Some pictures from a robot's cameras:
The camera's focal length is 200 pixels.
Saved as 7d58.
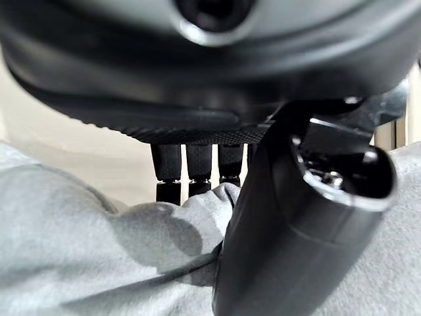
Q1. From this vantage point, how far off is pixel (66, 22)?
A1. Approximately 4.5 centimetres

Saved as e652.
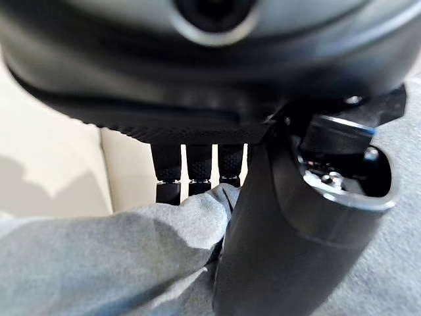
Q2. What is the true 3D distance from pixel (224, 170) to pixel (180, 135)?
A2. Approximately 6.6 centimetres

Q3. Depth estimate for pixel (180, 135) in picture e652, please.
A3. Approximately 8.3 centimetres

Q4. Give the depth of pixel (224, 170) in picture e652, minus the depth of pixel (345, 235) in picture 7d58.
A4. 8.3 centimetres

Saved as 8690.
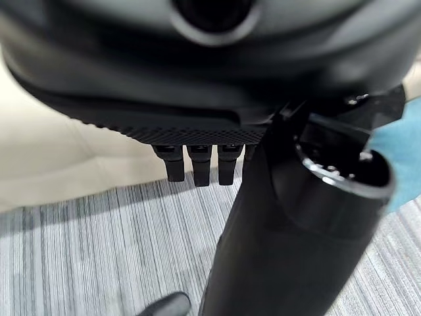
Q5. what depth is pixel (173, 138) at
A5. Approximately 8.8 centimetres

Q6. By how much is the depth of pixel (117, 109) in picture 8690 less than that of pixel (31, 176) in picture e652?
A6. 16.3 centimetres

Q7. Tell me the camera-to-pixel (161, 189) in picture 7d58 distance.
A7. Approximately 12.6 centimetres

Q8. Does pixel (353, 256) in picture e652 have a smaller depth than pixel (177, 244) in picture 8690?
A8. Yes

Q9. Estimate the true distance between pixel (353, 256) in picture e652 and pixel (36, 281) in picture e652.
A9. Approximately 13.8 centimetres

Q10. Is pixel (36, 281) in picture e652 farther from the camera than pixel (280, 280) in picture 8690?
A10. Yes

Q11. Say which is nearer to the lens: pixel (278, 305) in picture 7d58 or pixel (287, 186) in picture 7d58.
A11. Pixel (287, 186) in picture 7d58

